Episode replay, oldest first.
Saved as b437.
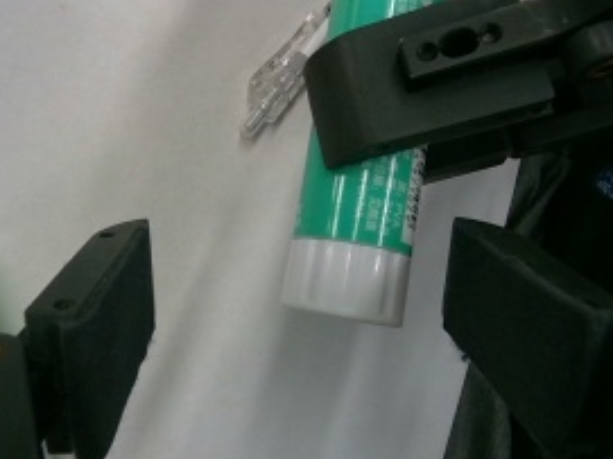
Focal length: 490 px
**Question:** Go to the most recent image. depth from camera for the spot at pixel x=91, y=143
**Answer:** 15.9 cm, roughly.

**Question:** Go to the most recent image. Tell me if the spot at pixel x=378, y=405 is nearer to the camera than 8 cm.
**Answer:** Nope

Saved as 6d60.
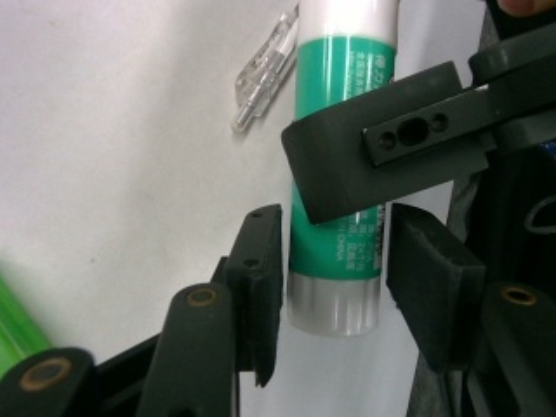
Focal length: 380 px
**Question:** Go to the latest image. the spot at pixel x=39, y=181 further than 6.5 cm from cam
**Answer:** Yep

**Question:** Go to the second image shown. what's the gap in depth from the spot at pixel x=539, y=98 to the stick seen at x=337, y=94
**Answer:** The stick seen at x=337, y=94 is 2.3 cm farther back.

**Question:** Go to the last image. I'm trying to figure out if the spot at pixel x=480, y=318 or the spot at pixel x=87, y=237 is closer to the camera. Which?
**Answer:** The closer one is the spot at pixel x=480, y=318.

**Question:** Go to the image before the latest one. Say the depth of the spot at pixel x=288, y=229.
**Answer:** 17.4 cm from the camera.

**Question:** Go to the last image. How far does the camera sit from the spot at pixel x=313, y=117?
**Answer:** It's about 8.1 cm away.

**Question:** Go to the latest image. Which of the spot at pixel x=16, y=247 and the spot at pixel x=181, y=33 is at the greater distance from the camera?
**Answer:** I'd go with the spot at pixel x=181, y=33.

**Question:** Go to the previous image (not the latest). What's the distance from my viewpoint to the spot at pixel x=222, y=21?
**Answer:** The camera is 18.3 cm from the spot at pixel x=222, y=21.

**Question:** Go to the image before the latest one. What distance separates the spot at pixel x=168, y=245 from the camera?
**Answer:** Close to 16.0 cm.

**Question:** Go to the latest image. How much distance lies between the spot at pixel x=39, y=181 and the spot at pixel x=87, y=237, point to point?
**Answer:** Looks like 2.6 cm.

